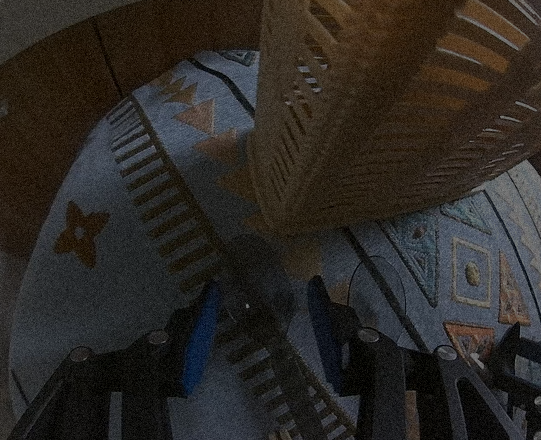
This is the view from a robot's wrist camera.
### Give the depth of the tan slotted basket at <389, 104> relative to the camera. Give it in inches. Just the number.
1.9

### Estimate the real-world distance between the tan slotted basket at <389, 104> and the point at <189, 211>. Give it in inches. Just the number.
4.4

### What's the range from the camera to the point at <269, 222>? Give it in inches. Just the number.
5.4

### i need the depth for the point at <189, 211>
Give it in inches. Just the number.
5.4

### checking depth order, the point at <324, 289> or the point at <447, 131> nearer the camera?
point at <447, 131>

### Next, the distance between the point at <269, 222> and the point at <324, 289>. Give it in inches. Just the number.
1.9

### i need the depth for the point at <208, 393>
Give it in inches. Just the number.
4.3

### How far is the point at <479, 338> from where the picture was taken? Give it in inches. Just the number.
5.2

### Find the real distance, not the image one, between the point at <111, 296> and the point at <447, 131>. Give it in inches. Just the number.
6.3

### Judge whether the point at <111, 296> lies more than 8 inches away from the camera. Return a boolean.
false

